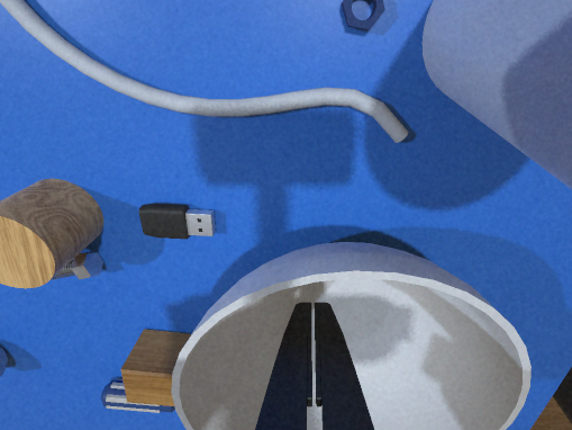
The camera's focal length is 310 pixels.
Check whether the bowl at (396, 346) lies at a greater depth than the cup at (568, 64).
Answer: yes
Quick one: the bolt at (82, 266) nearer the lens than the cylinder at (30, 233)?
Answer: no
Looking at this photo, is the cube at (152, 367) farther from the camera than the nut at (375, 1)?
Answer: yes
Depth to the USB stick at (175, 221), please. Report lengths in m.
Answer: about 0.15 metres
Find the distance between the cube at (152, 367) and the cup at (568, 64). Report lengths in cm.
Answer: about 20 centimetres
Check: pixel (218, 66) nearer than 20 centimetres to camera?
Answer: yes
